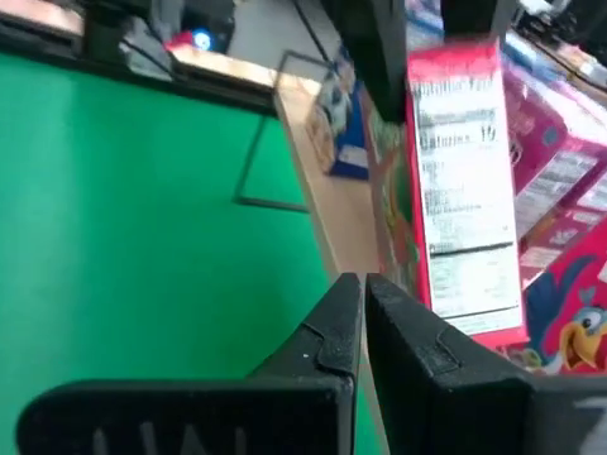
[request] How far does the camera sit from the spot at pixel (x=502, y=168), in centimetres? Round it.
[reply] 14 cm from the camera.
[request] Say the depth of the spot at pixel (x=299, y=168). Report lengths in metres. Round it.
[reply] 0.31 m from the camera.
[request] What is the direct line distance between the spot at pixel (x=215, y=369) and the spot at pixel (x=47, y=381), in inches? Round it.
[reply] 4 in or so.
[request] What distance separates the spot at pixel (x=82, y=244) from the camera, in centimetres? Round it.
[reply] 36 cm, roughly.
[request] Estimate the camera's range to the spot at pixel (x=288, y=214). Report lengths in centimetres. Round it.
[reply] Roughly 50 cm from the viewpoint.
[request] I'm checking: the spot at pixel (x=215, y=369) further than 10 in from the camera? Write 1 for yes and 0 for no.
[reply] 1
